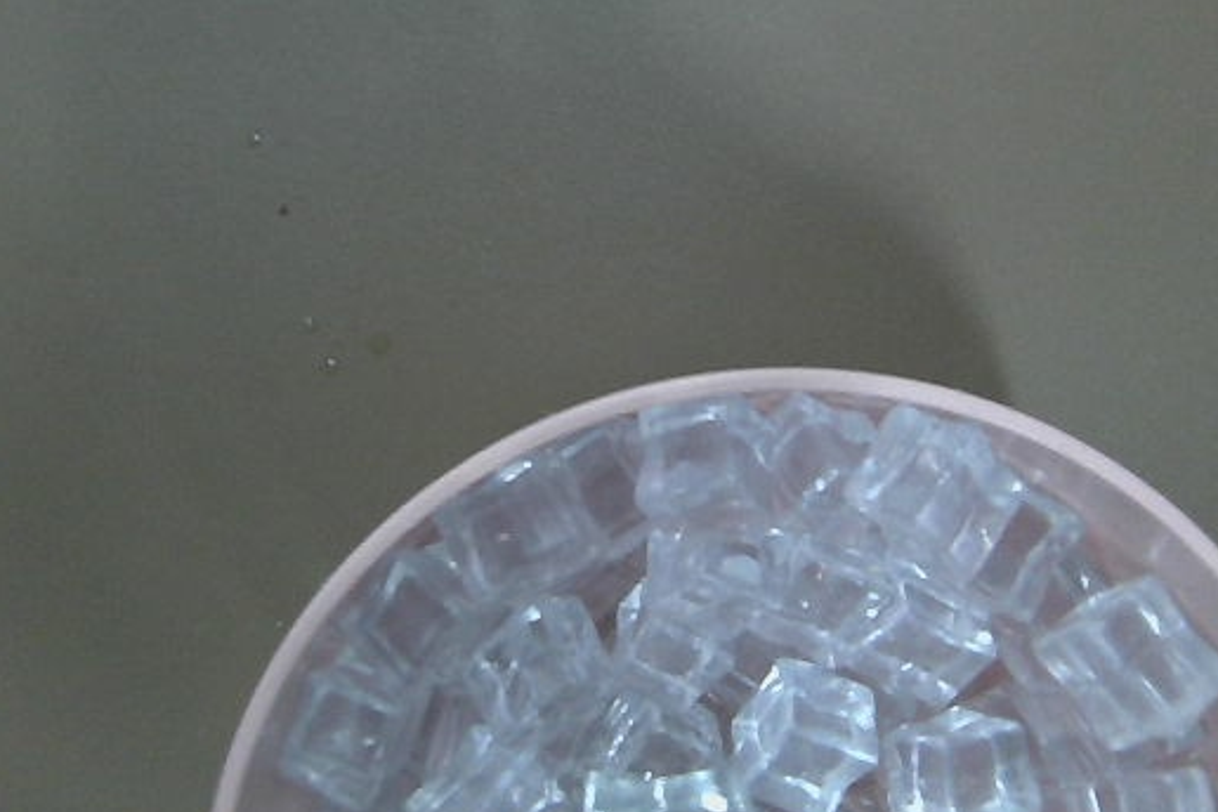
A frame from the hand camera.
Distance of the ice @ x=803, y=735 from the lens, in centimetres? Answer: around 23.2 cm
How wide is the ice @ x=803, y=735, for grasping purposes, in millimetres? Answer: around 30 mm
